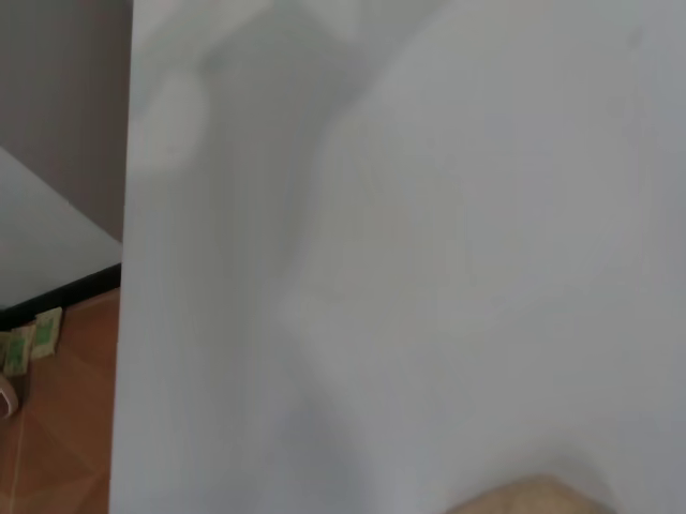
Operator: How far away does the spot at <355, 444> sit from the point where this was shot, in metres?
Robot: approx. 0.277 metres
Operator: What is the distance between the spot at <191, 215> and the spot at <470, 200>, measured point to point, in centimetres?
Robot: approx. 16.2 centimetres
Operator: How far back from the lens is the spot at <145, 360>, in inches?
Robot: approx. 13.5 inches
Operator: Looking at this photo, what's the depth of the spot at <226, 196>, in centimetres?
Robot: approx. 36.7 centimetres
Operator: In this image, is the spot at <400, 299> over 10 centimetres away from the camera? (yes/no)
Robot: yes
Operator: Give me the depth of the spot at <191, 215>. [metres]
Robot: approx. 0.371 metres
